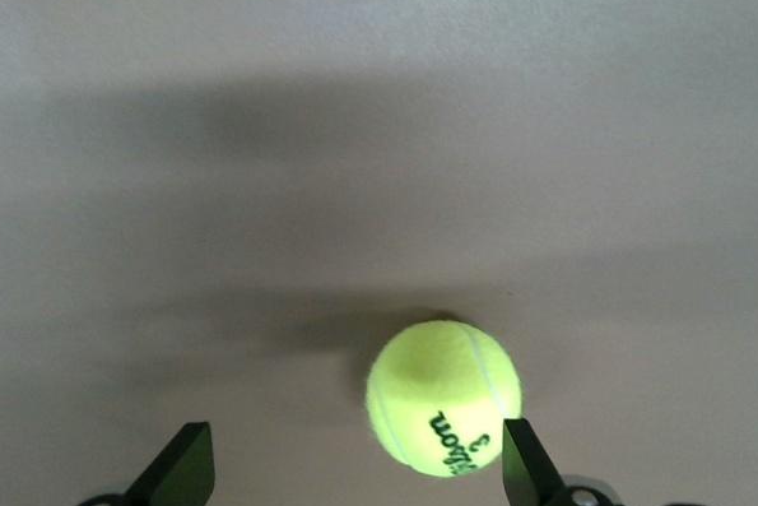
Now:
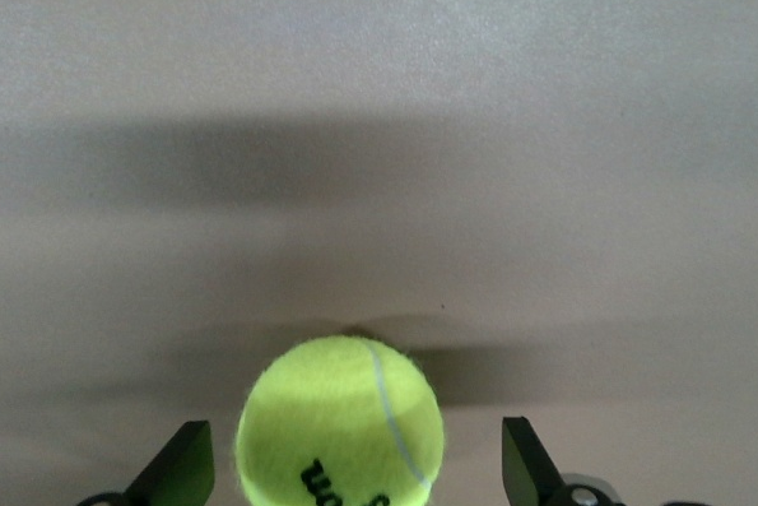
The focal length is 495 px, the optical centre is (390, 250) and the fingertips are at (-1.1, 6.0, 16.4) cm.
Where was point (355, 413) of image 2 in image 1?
[464, 377]
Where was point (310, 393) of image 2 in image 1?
[429, 364]
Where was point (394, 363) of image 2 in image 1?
[483, 340]
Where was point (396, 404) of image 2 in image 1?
[491, 370]
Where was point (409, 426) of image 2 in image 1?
[500, 385]
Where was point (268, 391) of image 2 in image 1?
[395, 364]
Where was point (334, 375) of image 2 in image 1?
[445, 351]
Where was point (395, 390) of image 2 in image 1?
[488, 360]
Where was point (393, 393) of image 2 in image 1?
[487, 362]
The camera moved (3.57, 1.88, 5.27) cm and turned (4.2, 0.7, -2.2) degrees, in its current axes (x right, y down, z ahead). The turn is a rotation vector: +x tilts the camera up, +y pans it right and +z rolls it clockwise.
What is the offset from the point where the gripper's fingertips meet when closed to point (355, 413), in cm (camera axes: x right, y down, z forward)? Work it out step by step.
Same point in image 1: (464, 377)
Lens distortion: small
Without the rotation = (464, 377) rotated by (-4.2, -0.7, 2.2) degrees = (454, 419)
Shift in x = 454 - 355 = 99 px
Pixels from centre = 454 - 390 = 64 px
Depth = (focal length * move right - pixels from centre * move ahead) / shift = (495 * 3.57 - 64 * 5.27) / 99 = (1767.15 - 337.28) / 99 = 1429.87 / 99 = 14.4 cm
Right of the camera = (x - centre x) * depth / focal length = (355 - 390) * 14.4 / 495 = -1.0 cm
Down from the camera = (y - centre y) * depth / focal length = (413 - 250) * 14.4 / 495 = 4.7 cm
From the fingertips = (right, down, depth) - fingertips = (-1.0, 4.7, 14.4) - (-1.1, 6.0, 16.4) = (0.1, -1.3, -2.0) cm
Between the fingers? maybe
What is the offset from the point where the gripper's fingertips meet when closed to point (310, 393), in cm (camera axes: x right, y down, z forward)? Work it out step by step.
Same point in image 1: (429, 364)
Lens distortion: small
Without the rotation = (429, 364) rotated by (-4.2, -0.7, 2.2) degrees = (418, 404)
Shift in x = 418 - 310 = 108 px
Pixels from centre = 418 - 390 = 28 px
Depth = (focal length * move right - pixels from centre * move ahead) / shift = (495 * 3.57 - 28 * 5.27) / 108 = (1767.15 - 147.56) / 108 = 1619.59 / 108 = 15.0 cm
Right of the camera = (x - centre x) * depth / focal length = (310 - 390) * 15.0 / 495 = -2.4 cm
Down from the camera = (y - centre y) * depth / focal length = (393 - 250) * 15.0 / 495 = 4.3 cm
From the fingertips = (right, down, depth) - fingertips = (-2.4, 4.3, 15.0) - (-1.1, 6.0, 16.4) = (-1.3, -1.7, -1.4) cm
Between the fingers? maybe
